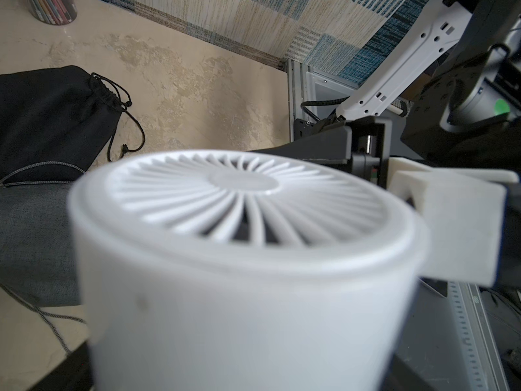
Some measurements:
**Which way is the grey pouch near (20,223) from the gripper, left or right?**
left

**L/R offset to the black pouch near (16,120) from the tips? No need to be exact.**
300 mm to the left

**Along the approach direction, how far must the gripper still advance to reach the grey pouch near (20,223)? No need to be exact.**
171 mm

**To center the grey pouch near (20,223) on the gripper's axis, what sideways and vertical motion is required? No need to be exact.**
278 mm to the left, 75 mm down

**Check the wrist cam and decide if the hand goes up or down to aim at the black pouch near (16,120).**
up

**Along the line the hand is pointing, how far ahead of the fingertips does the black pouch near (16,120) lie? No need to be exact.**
243 mm

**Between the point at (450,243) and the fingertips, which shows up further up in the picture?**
the point at (450,243)

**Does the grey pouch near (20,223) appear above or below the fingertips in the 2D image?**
above

